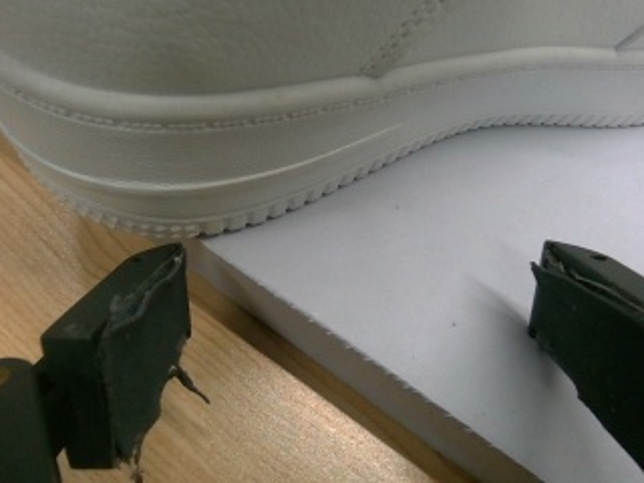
1. Compute the depth of pixel <562, 234> in camera coordinates. I need it in metres. Round it.
about 0.12 meters
2. What's the distance to pixel <540, 113> from the camera position in metres? Round it.
about 0.14 meters
3. what depth is pixel <363, 439> at
I need it in metres. Round it.
about 0.10 meters
4. Work out how far pixel <540, 113> is from pixel <439, 270>. I need it in metres. Round it.
about 0.07 meters
5. camera to pixel <439, 270> distance pls
I need it in metres. Round it.
about 0.11 meters
6. Need depth of pixel <449, 290> from the camera. I need it in metres. Round it.
about 0.11 meters
